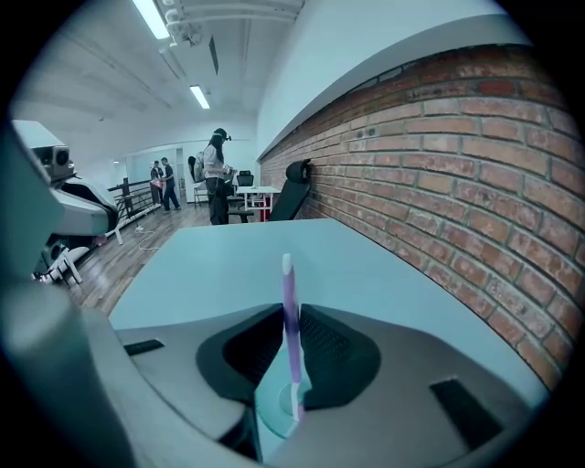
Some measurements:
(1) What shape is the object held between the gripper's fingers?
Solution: It is long and thin, like a stick.
(2) Which one's further back, the purple toothbrush @ (290, 315) or the point at (388, 201)? Answer in a sentence.
Solution: The point at (388, 201) is deeper.
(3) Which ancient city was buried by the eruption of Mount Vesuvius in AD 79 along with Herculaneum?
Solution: Pompeii was buried by that eruption.
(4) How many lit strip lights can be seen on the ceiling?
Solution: There are two lit strip lights on the ceiling.
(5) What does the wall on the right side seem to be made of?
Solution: It seems to be made of bricks.
